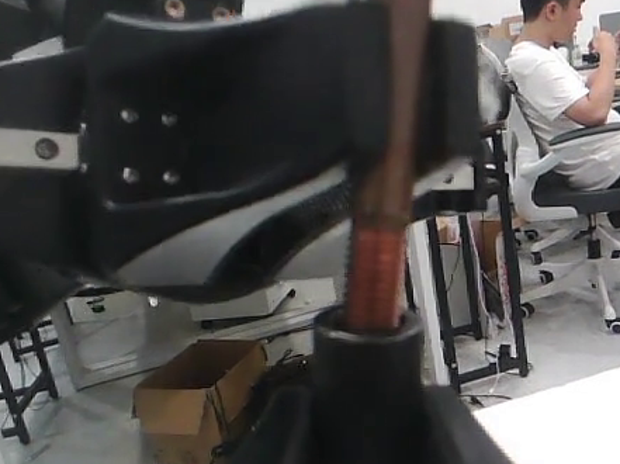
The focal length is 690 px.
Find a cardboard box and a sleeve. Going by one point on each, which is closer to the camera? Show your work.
Cardboard box: at (190, 402), depth ≈ 186.3 cm
Sleeve: at (547, 83), depth ≈ 223.2 cm
Depths: 186.3 < 223.2
Answer: cardboard box
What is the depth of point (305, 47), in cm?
10.7
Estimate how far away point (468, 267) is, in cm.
243.6
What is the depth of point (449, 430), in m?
0.098
